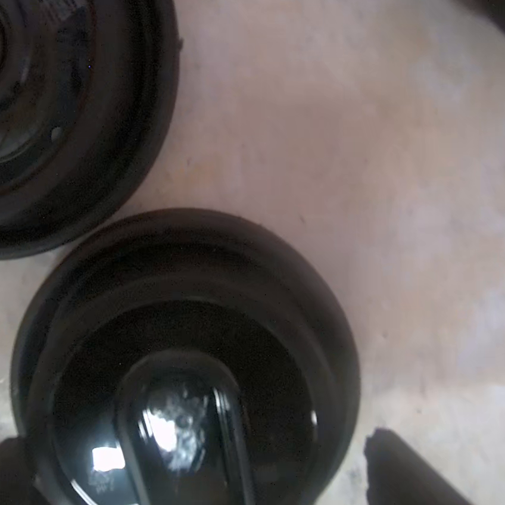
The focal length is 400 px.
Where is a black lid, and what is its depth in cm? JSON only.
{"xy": [188, 385], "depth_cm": 9.3}
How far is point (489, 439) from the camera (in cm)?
11.6
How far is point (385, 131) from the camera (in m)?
0.099
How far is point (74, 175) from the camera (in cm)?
8.4
